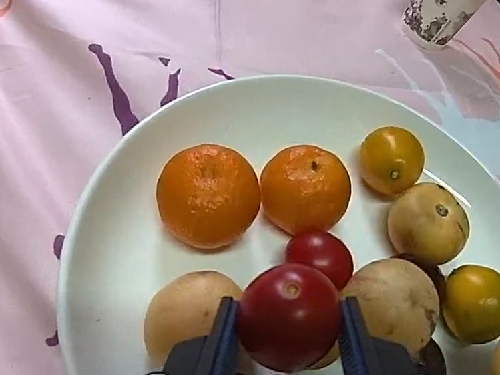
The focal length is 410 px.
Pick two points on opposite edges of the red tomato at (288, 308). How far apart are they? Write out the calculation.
Real span: about 3.4 cm
Endpoints: (288, 263), (288, 371)
Apparent span = 371 - 263 = 108 px
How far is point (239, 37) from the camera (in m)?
0.301
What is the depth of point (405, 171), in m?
0.215
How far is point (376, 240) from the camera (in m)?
0.224
